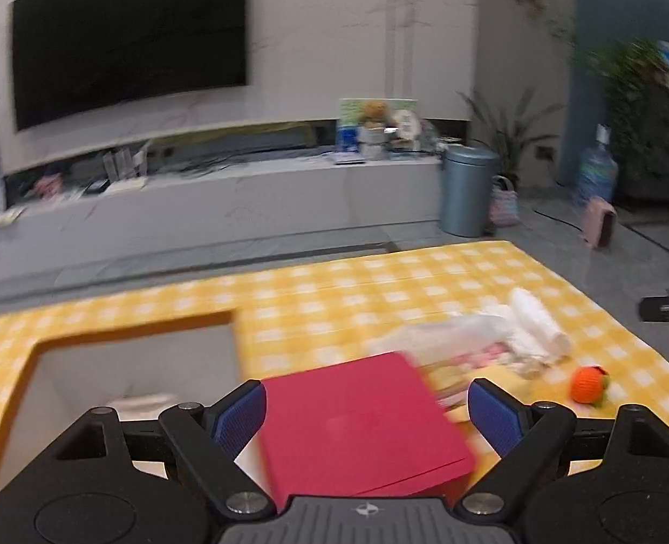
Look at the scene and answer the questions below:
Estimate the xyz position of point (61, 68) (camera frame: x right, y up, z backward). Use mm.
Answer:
(-1219, 899, -1300)

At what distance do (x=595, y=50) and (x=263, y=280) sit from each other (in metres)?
2.62

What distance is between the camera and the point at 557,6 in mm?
1738

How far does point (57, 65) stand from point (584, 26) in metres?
2.88

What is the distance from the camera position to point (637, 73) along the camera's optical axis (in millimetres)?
1807

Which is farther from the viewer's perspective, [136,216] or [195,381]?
[136,216]

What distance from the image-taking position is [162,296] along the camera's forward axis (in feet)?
1.89

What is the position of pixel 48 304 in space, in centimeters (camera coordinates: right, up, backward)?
(-116.6, -11.7, -133.1)

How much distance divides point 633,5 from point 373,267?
9.802 ft

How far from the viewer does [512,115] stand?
6.624 ft

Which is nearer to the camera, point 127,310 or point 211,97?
point 127,310

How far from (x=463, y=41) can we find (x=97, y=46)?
68.97 inches

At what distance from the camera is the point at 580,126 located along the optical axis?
7.006 feet

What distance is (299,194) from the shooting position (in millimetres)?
1715

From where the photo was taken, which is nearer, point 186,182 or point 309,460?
point 309,460

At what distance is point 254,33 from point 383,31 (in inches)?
23.76

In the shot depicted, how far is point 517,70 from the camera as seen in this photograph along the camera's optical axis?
189.7cm

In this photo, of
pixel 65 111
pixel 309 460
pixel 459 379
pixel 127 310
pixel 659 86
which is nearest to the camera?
pixel 309 460

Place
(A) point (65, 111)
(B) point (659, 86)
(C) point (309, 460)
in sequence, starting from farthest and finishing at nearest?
(B) point (659, 86) → (A) point (65, 111) → (C) point (309, 460)

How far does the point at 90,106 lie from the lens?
1.43 metres

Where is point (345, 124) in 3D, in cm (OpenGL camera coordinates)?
(4.4, 70.0, -182.9)

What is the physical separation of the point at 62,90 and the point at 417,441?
6.315ft

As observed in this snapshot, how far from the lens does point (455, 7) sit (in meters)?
1.68
